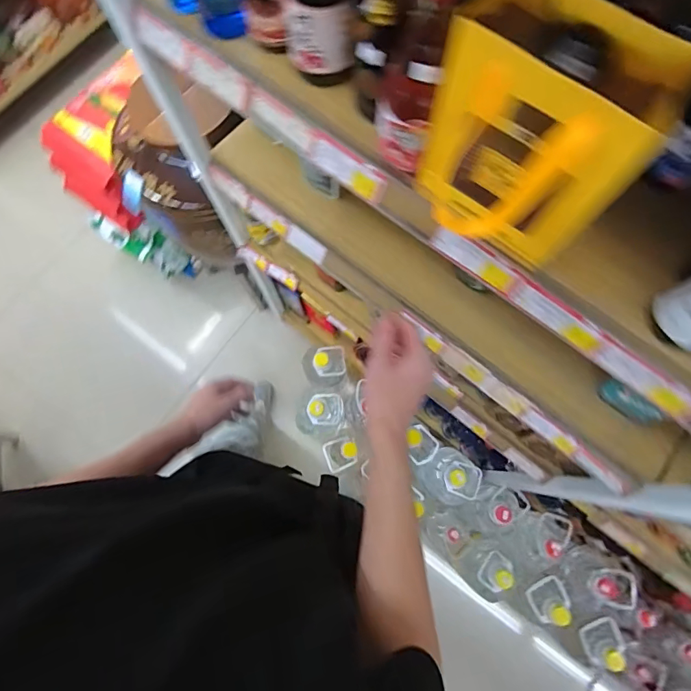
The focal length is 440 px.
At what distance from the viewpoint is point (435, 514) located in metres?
1.397

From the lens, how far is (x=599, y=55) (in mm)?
253

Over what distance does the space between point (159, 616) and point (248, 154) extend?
27.46 inches

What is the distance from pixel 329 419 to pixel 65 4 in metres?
2.076

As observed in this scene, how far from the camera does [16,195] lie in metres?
1.999

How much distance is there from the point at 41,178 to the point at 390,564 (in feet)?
7.577

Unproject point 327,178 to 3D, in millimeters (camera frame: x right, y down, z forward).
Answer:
(-29, -279, 714)

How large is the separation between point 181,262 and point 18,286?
3.173 feet

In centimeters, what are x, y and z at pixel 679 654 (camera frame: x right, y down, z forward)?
(87.4, 79.8, 120.9)

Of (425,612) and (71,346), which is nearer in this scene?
(425,612)

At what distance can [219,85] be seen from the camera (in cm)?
48.6

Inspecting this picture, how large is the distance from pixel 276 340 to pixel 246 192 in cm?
95.7

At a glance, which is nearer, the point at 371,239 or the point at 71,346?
the point at 371,239

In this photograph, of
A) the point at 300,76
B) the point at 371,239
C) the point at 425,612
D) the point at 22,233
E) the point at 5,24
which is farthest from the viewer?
the point at 22,233

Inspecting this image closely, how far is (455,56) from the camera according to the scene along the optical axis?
27.6 cm

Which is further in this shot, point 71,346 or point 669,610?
point 71,346

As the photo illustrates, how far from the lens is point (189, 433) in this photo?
0.699m

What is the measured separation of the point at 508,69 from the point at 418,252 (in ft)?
1.586

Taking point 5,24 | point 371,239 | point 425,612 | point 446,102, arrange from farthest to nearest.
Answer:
point 5,24
point 371,239
point 425,612
point 446,102

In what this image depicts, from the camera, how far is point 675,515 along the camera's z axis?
1.880 feet

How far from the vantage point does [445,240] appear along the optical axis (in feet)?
1.407

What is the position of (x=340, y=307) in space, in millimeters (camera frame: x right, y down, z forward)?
(-9, -95, 1047)

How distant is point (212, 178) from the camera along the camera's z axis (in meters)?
0.799
